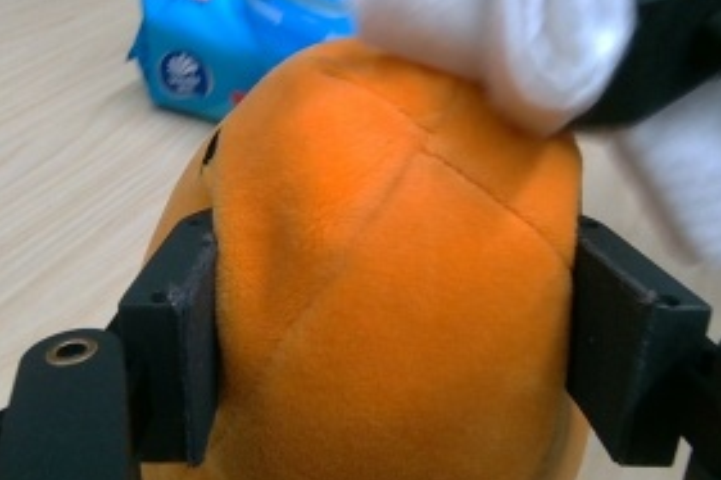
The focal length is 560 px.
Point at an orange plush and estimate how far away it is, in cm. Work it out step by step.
Position in the image: (393, 206)
Edges: (216, 278), (568, 278)
Apparent size = 568 − 216 = 352 px
Physical size ≈ 5.1 cm
Distance from the camera = focal length × physical size / apparent size = 560 × 5.1 / 352 = 8.1 cm
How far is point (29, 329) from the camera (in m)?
0.219
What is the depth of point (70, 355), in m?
0.065
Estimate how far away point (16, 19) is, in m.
0.423
